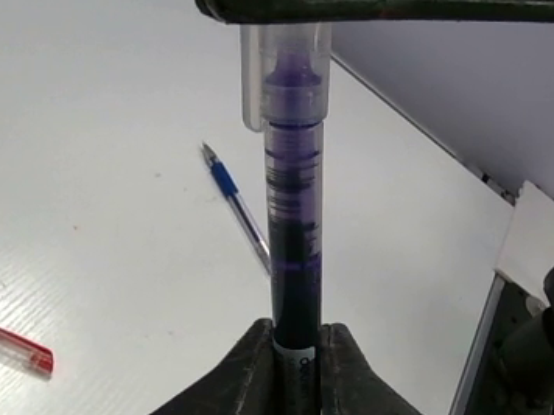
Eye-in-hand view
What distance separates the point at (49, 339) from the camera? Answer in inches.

Its depth is about 13.6 inches.

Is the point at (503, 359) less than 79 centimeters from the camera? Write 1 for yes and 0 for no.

1

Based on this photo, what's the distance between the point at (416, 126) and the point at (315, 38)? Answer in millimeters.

That's roughly 619 millimeters.

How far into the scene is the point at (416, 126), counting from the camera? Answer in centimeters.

It's roughly 69.4 centimeters from the lens.

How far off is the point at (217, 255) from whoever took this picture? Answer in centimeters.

The point at (217, 255) sits about 43.8 centimeters away.

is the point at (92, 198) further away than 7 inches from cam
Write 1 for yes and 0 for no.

1

